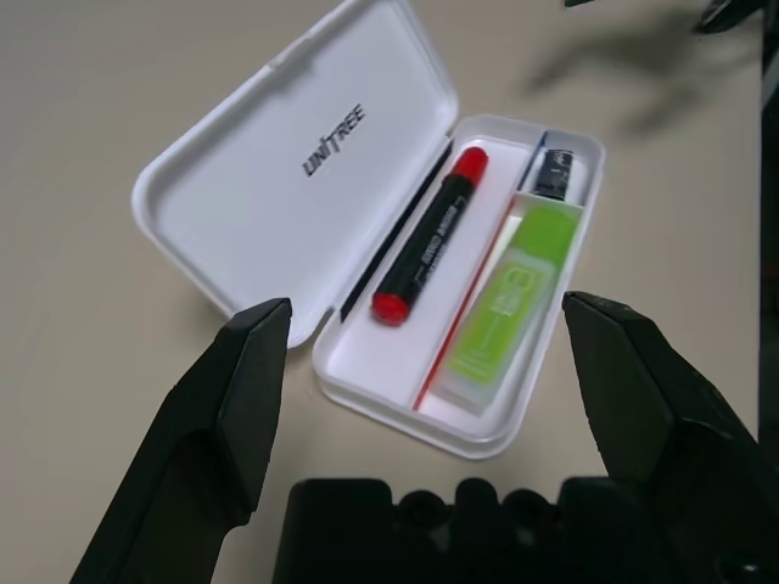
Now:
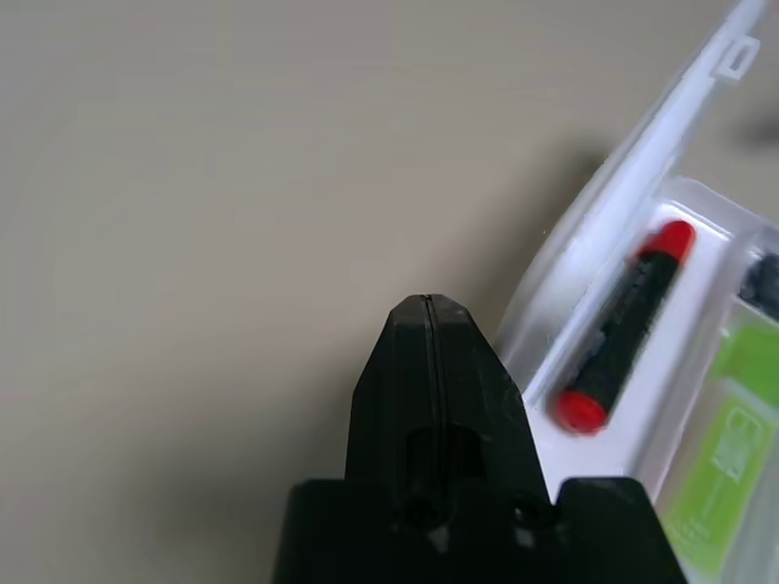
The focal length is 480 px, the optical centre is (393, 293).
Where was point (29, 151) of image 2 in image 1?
out of view
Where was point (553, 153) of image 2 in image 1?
hidden
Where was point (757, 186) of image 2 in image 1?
[549, 103]
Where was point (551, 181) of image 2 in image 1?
hidden
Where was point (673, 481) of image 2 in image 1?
[464, 331]
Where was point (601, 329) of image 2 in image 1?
[406, 243]
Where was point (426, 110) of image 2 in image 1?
hidden
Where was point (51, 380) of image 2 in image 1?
out of view
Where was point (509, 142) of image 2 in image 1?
hidden
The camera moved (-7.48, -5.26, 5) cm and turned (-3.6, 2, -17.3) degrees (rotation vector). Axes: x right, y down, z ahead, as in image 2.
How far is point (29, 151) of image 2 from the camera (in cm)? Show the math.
Same point in image 1: out of view, so can't triangulate
Estimated depth ≈ 19.9 cm
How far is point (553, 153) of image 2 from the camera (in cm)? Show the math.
Same point in image 1: hidden, so can't triangulate
Estimated depth ≈ 25.2 cm
